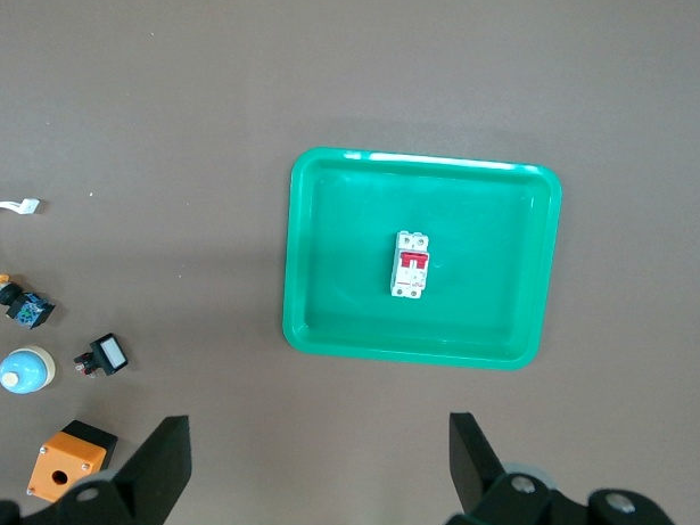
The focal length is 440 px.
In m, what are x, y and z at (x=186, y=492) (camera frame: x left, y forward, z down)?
(0.243, 0.647, 0.341)

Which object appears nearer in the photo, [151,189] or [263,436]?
[151,189]

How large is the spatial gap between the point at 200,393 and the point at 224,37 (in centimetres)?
47.6

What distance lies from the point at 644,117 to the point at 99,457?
834 millimetres

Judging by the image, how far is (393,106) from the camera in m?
0.550

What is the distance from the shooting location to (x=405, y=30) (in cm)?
53.5

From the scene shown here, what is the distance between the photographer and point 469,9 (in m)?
0.528

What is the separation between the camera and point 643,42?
527 mm

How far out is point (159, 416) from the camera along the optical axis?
62.9 cm

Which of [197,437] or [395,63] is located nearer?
[395,63]

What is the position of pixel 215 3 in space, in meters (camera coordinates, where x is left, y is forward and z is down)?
(0.166, 0.538, -0.319)

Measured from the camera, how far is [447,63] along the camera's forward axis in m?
0.539

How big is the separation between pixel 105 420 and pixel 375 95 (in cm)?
59.1

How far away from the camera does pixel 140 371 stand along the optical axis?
619 millimetres

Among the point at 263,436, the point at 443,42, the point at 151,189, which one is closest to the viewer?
the point at 443,42

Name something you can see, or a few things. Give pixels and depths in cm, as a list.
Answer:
- green tray (323, 248): 58.3 cm

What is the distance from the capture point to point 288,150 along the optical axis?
0.563 m

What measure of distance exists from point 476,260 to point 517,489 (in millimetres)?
494
